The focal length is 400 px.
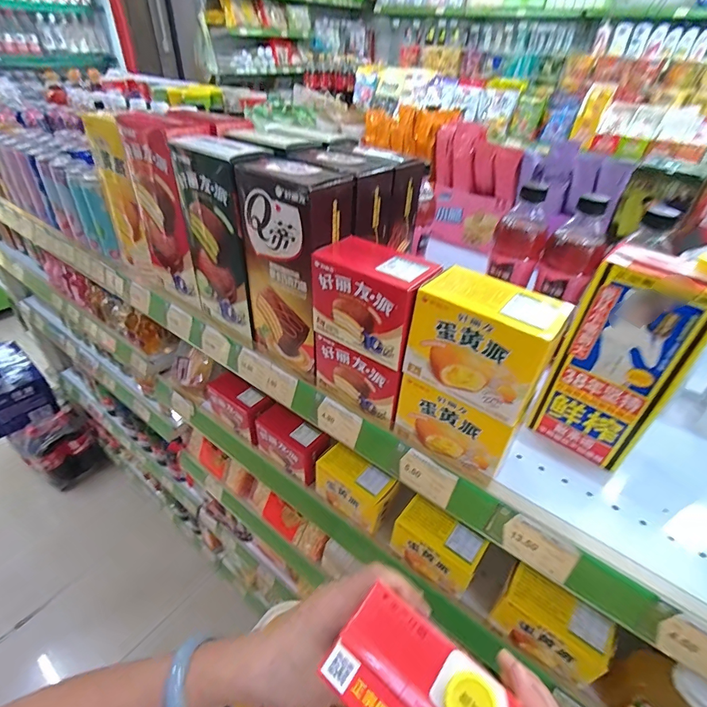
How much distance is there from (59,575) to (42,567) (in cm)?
9.0

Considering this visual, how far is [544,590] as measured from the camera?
45.7 cm

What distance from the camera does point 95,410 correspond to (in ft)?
4.676

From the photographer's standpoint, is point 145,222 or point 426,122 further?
point 426,122

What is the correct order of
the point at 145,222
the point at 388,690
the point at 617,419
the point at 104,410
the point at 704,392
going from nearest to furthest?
the point at 388,690 → the point at 617,419 → the point at 704,392 → the point at 145,222 → the point at 104,410

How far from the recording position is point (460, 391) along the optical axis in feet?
1.126

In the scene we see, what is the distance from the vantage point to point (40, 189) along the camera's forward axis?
73.8 cm

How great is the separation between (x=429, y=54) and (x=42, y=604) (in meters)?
3.020

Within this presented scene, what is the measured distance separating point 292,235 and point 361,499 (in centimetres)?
36.1

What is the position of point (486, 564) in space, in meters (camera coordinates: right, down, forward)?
(0.190, 0.302, 0.574)

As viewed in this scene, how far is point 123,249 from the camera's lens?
2.169 ft

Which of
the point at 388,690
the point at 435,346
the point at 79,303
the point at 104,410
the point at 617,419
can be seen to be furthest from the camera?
the point at 104,410

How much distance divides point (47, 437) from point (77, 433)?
0.307 feet

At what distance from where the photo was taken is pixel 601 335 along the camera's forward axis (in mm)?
357

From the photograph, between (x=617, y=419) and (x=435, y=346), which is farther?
(x=617, y=419)

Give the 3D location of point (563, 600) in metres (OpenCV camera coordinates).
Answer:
(0.235, 0.276, 0.449)

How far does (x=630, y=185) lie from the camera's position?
61.0 cm

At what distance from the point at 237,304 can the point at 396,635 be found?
38.9 centimetres

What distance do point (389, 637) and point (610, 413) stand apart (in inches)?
11.27

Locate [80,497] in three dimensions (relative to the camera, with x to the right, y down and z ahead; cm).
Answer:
(-117.5, 61.9, 172.8)

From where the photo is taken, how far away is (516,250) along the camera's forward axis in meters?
0.501

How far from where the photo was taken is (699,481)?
46.1 cm

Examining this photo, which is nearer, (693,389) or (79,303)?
(693,389)
